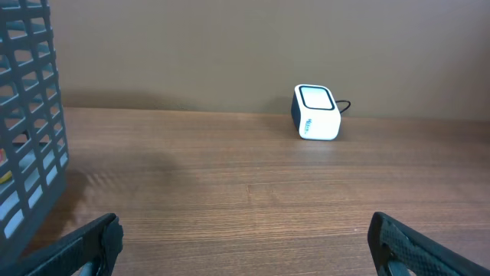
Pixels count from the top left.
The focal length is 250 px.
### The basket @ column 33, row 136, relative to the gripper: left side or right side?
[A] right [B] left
B

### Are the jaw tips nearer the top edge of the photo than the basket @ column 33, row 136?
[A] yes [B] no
B

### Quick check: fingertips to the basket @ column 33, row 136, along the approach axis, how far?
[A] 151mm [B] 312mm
A

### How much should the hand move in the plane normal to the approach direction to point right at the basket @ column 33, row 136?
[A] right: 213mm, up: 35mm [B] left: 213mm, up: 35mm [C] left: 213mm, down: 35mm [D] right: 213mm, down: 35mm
C

